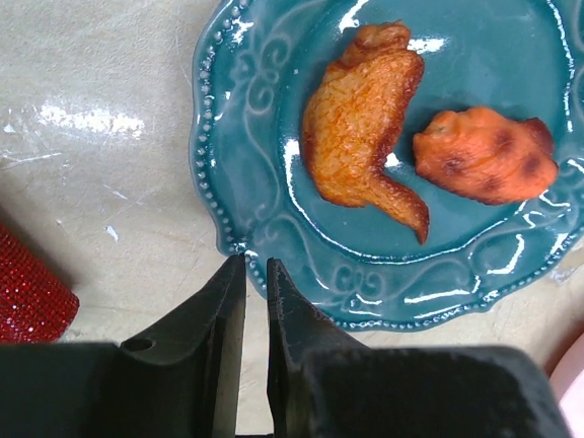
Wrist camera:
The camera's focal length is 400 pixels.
1. If the teal plate at (501,22) were pushed directly away from the centre of the photo, which way would it move in the image, left or right?
right
2. To blur out the part of the teal plate at (501,22) for privacy, which half of the image should I blur, right or left?
right
3. Suppose a robot must pull the fried chicken wing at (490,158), not push it, so it lines up with the image centre. Which side of the fried chicken wing should the gripper hold, right or left?
left
